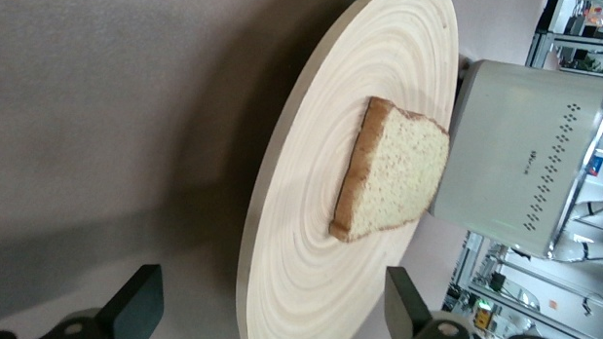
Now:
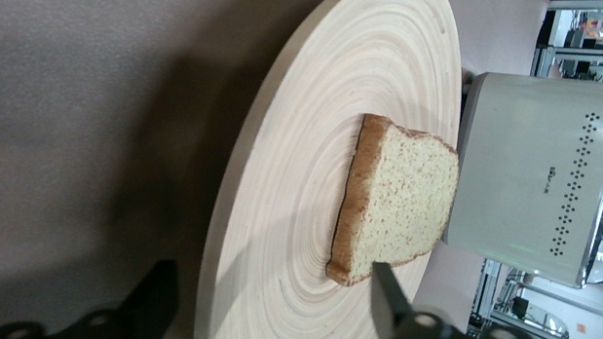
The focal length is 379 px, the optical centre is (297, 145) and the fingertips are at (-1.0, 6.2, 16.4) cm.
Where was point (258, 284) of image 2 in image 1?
[278, 234]
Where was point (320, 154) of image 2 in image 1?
[333, 130]
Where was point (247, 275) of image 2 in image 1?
[272, 225]
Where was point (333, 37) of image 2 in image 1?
[353, 34]
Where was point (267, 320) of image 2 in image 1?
[283, 265]
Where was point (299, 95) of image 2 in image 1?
[323, 82]
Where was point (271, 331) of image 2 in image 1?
[285, 274]
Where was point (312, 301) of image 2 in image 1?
[316, 253]
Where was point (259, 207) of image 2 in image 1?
[285, 171]
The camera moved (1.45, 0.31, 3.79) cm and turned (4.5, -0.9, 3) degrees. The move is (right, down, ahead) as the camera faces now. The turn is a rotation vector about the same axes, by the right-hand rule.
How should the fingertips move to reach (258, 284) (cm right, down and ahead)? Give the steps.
In image 1: (278, 234)
Lens distortion: small
Corrected for the turn = (278, 234) rotated by (-4.5, 0.9, -3) degrees = (289, 267)
Shift in x = 289 − 258 = 31 px
Pixels from centre = 289 − 297 = -8 px
Depth = (focal length × move right − pixels from centre × move ahead) ÷ shift = (379 × 1.45 − (-8) × 3.79) ÷ 31 = (549.55 − (-30.32)) ÷ 31 = 579.87 ÷ 31 = 18.7 cm
Right of the camera = (x − centre x) × depth ÷ focal length = (258 − 297) × 18.7 ÷ 379 = -1.9 cm
Down from the camera = (y − centre y) × depth ÷ focal length = (284 − 145) × 18.7 ÷ 379 = 6.9 cm
From the fingertips = (right, down, depth) − fingertips = (-1.9, 6.9, 18.7) − (-1.0, 6.2, 16.4) = (-0.9, 0.7, 2.3) cm
Is that point where the fingertips would close? no
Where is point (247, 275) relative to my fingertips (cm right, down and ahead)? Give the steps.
In image 1: (272, 225)
Lens distortion: small
Corrected for the turn = (272, 225) rotated by (-4.5, 0.9, -3) degrees = (283, 258)
Shift in x = 283 − 247 = 36 px
Pixels from centre = 283 − 297 = -14 px
Depth = (focal length × move right − pixels from centre × move ahead) ÷ shift = (379 × 1.45 − (-14) × 3.79) ÷ 36 = (549.55 − (-53.06)) ÷ 36 = 602.61 ÷ 36 = 16.7 cm
Right of the camera = (x − centre x) × depth ÷ focal length = (247 − 297) × 16.7 ÷ 379 = -2.2 cm
Down from the camera = (y − centre y) × depth ÷ focal length = (275 − 145) × 16.7 ÷ 379 = 5.7 cm
From the fingertips = (right, down, depth) − fingertips = (-2.2, 5.7, 16.7) − (-1.0, 6.2, 16.4) = (-1.2, -0.5, 0.3) cm
Is that point where the fingertips would close? yes
